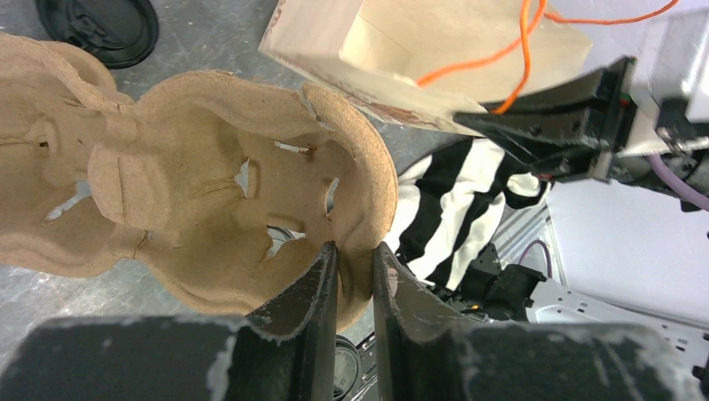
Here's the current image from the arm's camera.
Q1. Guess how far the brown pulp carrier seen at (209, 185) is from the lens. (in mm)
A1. around 163 millimeters

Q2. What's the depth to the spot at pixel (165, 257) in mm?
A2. around 154 millimeters

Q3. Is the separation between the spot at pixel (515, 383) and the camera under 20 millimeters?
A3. no

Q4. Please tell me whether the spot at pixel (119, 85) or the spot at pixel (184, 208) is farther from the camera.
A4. the spot at pixel (119, 85)

